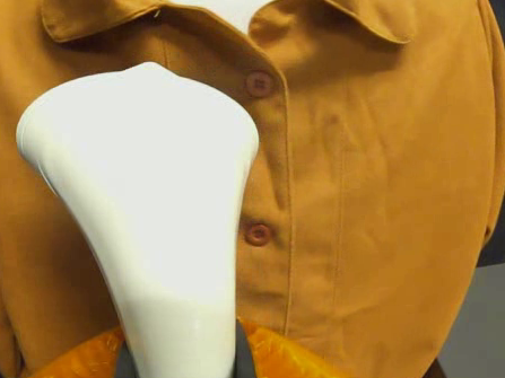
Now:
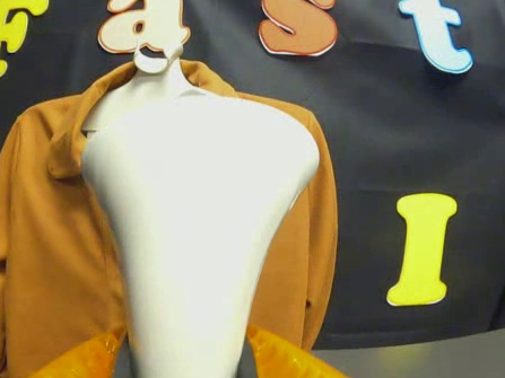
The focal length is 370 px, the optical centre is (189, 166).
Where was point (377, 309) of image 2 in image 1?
hidden
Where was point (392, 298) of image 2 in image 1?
hidden
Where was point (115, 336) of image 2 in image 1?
on the gripper
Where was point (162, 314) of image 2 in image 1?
moved
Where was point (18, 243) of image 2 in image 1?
out of view
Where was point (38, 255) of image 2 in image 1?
[40, 210]
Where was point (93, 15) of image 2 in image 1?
out of view
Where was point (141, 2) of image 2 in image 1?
out of view
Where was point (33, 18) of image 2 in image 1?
out of view
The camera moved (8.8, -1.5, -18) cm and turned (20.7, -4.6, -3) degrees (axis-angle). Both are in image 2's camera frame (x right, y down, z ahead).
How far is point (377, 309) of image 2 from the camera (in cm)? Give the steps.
Match in image 1: hidden, so can't triangulate
Depth ≈ 72.2 cm
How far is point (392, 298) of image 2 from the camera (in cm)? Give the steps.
Match in image 1: hidden, so can't triangulate
Depth ≈ 72.3 cm
